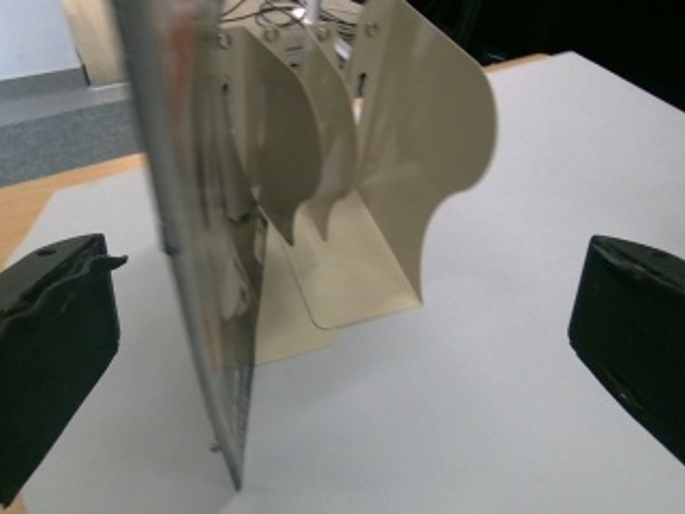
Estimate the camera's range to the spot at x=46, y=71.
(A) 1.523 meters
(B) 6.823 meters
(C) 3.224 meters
(A) 1.523 meters
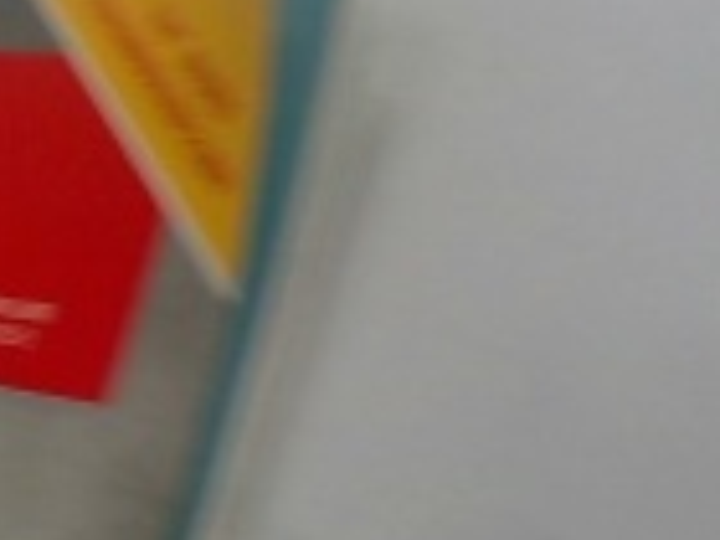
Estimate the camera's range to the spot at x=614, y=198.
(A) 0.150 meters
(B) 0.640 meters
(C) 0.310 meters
(A) 0.150 meters
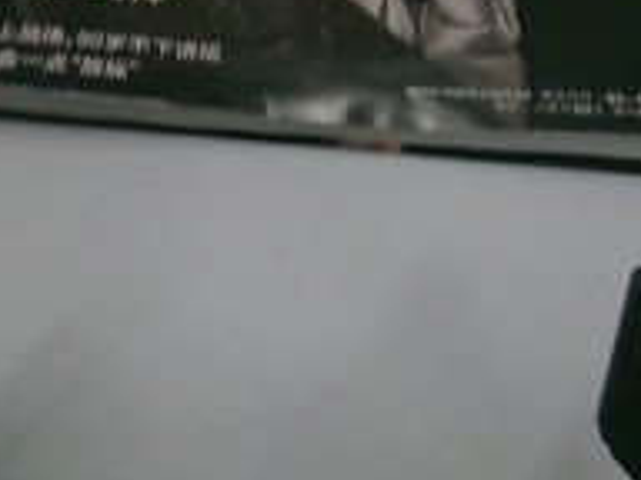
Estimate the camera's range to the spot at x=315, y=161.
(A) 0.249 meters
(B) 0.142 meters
(B) 0.142 meters
